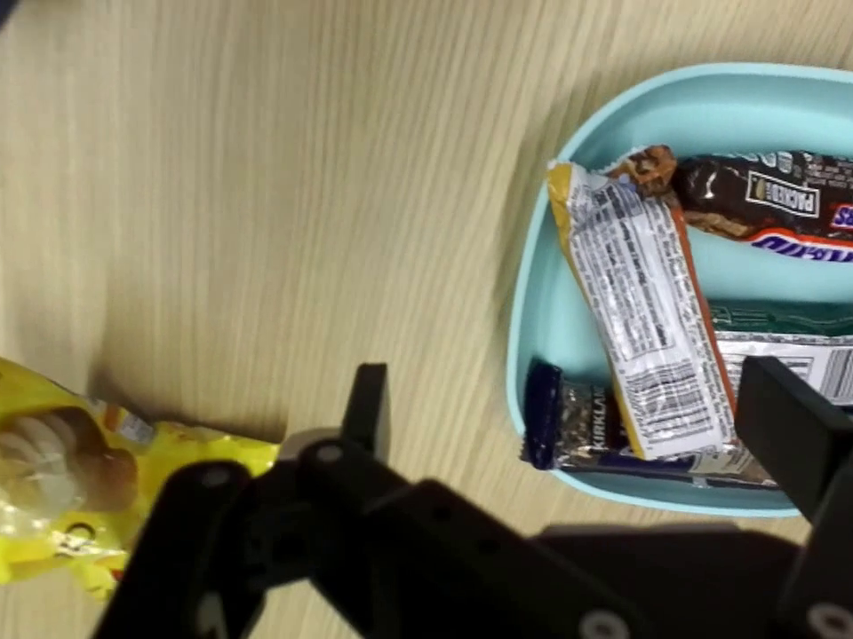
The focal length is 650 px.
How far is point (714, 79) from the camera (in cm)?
23.6
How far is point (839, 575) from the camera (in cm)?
7.6
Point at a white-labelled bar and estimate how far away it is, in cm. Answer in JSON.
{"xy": [649, 329], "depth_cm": 23.8}
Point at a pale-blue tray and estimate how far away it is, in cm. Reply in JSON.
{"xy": [766, 112], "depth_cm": 24.9}
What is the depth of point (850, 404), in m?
0.28
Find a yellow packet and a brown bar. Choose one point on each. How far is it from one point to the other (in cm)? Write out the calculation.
Yellow packet: pixel (59, 479), depth ≈ 25.4 cm
Brown bar: pixel (835, 201), depth ≈ 24.8 cm
Offset in the image plane ≈ 31.8 cm
Depth offset = 25.4 - 24.8 = 0.6 cm
Straight-line distance = sqrt(offset in the image plane^2 + depth offset^2) = sqrt(31.8^2 + 0.6^2) = 31.8 cm
